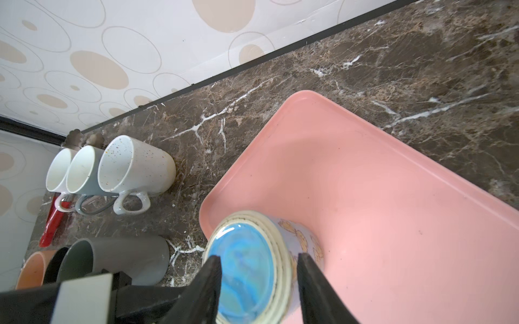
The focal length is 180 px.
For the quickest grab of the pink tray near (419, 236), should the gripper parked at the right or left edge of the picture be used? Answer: Right.
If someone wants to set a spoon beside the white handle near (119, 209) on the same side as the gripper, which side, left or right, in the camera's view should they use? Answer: Right.
